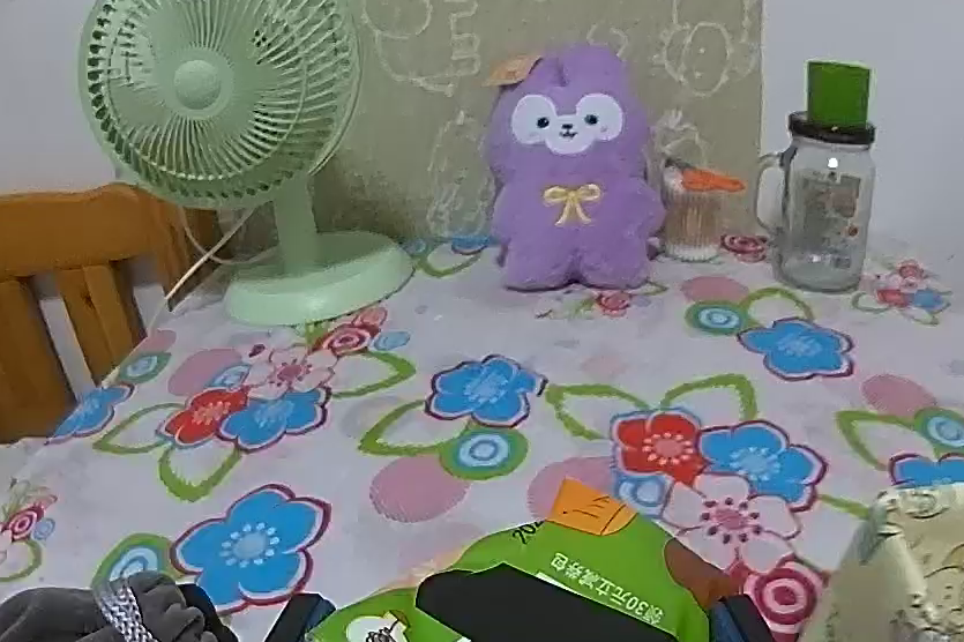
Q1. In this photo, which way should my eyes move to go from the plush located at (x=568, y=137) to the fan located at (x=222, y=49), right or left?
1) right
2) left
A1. 2

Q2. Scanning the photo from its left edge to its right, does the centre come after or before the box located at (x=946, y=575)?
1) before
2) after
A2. 1

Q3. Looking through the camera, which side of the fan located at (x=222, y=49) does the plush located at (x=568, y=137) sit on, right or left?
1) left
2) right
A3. 2

